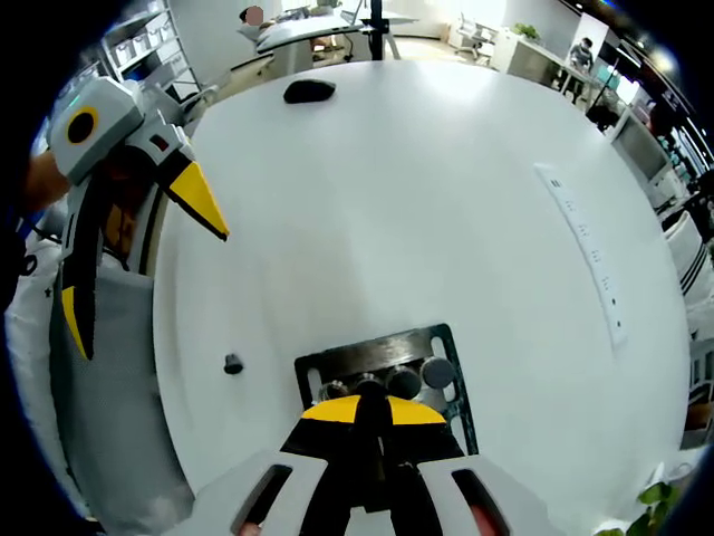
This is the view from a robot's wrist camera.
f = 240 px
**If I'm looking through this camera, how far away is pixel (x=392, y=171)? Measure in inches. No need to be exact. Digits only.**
10

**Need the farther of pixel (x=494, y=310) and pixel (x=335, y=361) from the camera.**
pixel (x=494, y=310)

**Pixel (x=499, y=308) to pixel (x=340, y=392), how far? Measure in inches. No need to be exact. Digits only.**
7

